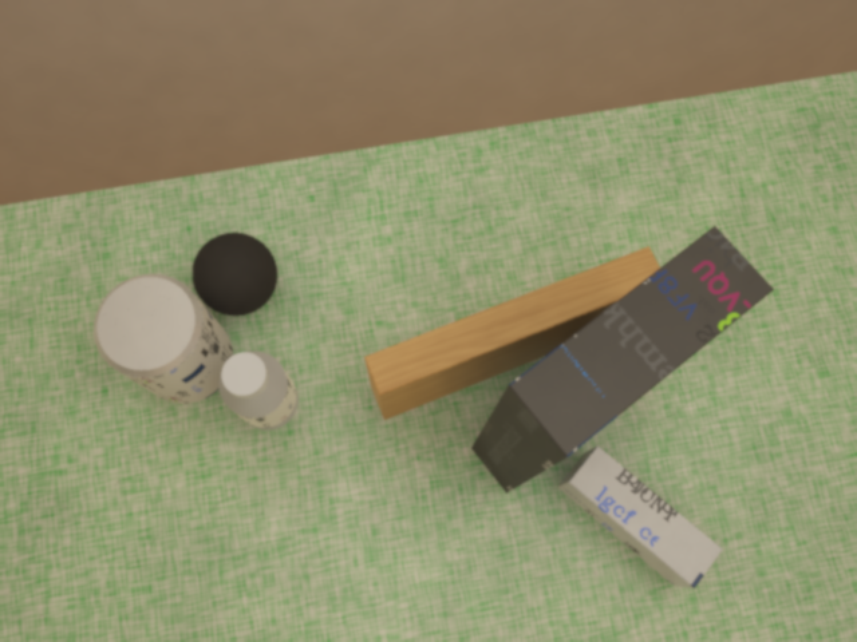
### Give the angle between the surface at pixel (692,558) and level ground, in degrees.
0

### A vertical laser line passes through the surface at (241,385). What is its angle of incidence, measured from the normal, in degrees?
1

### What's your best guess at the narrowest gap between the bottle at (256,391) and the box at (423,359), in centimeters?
6

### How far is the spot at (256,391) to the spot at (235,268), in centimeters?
11

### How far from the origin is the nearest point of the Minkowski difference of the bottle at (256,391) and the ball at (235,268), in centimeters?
4

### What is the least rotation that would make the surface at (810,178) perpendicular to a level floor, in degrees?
90

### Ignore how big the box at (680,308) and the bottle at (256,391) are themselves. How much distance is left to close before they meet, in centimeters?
14

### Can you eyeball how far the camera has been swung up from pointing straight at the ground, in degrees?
16

